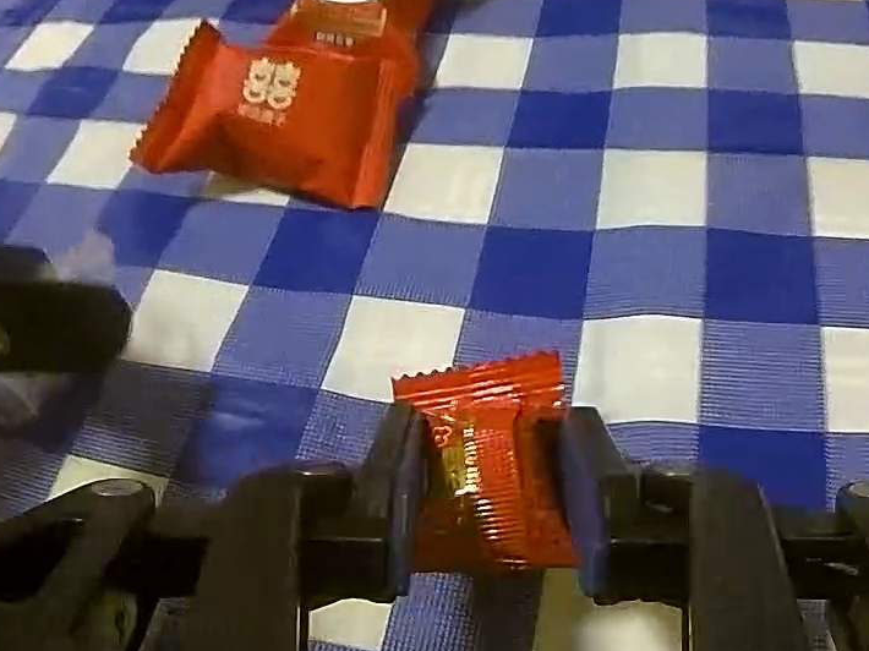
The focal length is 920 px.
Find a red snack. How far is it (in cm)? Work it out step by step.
Position in the image: (306, 121)
Edges: (165, 94), (393, 138)
Size in the image = √((393 - 165)² + (138 - 94)²) = 232 px
Actual size ≈ 6.4 cm
Distance from the camera = focal length × actual size / size in the image = 920 × 6.4 / 232 = 25.4 cm
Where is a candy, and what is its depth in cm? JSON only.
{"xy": [490, 514], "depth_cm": 13.1}
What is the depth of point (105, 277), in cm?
22.7
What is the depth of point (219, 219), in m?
0.24
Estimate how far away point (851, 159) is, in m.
0.23
